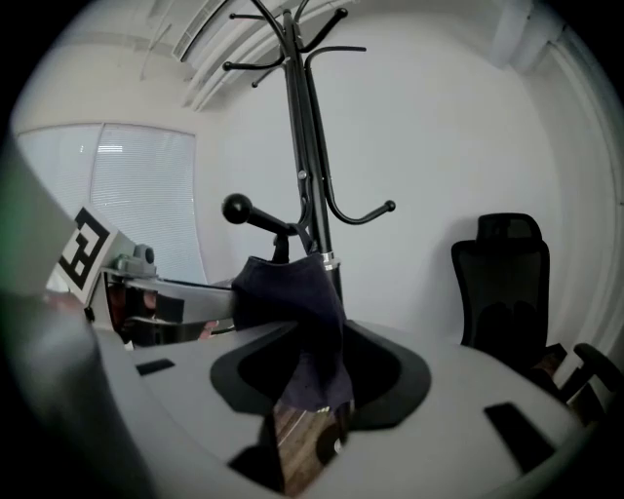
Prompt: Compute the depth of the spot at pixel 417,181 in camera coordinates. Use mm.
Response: I'd estimate 608 mm.

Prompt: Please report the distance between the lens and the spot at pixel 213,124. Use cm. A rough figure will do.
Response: Roughly 131 cm.

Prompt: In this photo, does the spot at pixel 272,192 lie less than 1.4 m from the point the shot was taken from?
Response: yes

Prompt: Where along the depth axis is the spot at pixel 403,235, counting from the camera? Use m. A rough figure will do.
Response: It's about 0.69 m away.

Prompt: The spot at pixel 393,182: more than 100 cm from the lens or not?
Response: no

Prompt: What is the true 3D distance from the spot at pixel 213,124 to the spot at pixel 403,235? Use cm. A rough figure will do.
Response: The distance is about 239 cm.

